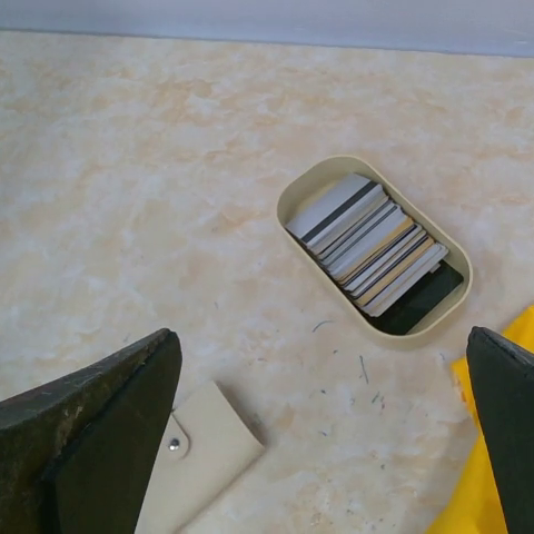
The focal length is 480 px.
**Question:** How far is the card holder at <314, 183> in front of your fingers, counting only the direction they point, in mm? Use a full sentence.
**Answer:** The forward distance from the fingertips along the approach axis to the card holder at <314, 183> is 285 mm.

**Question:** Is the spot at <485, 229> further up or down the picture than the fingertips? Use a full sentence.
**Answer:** The spot at <485, 229> is further up in the picture.

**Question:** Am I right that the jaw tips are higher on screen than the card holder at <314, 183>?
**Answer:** No.

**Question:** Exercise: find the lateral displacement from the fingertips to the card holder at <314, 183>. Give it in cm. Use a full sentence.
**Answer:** Compared with the fingertips, the card holder at <314, 183> sits off to the side by 1.7 cm left.

